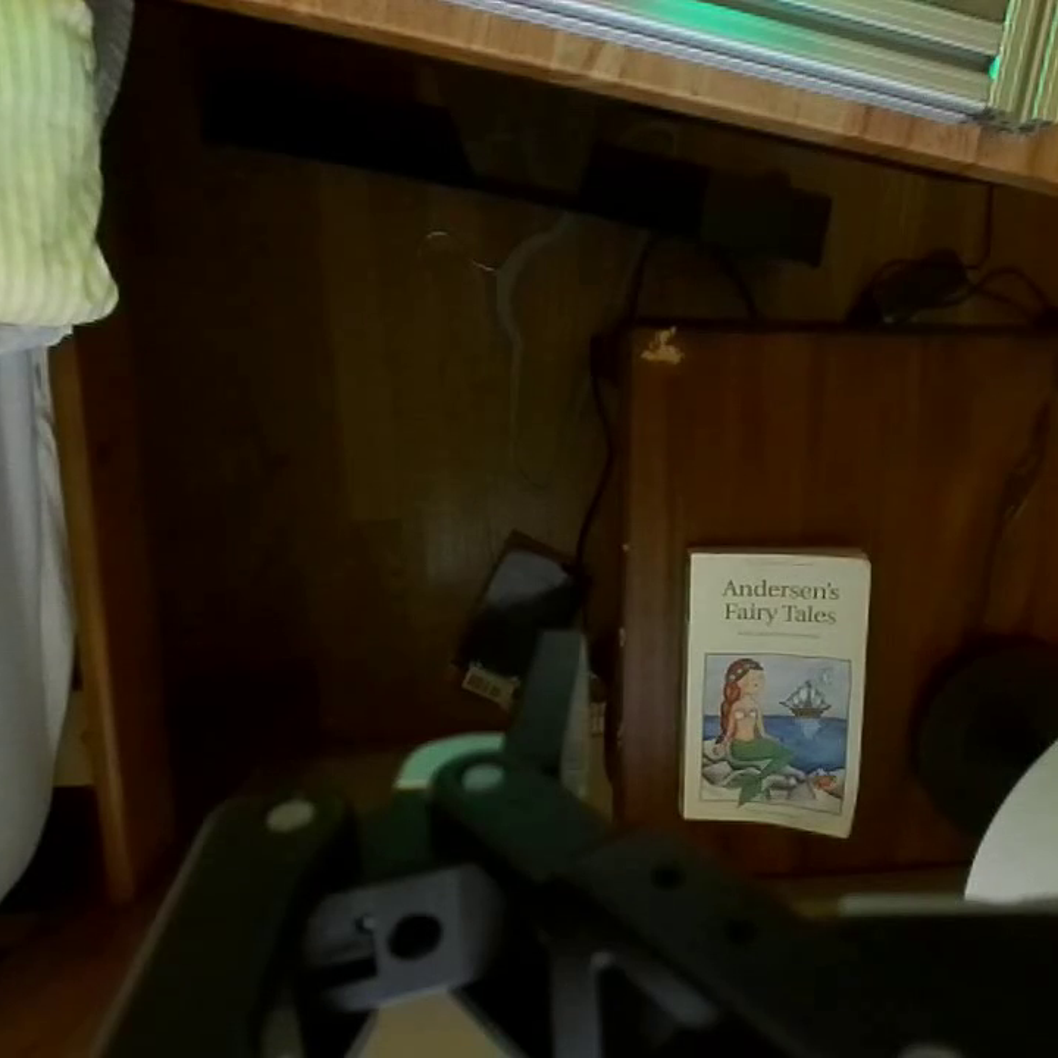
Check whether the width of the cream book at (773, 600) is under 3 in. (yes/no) no
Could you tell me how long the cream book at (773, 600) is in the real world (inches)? 7.8
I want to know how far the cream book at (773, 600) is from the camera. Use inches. 29.8
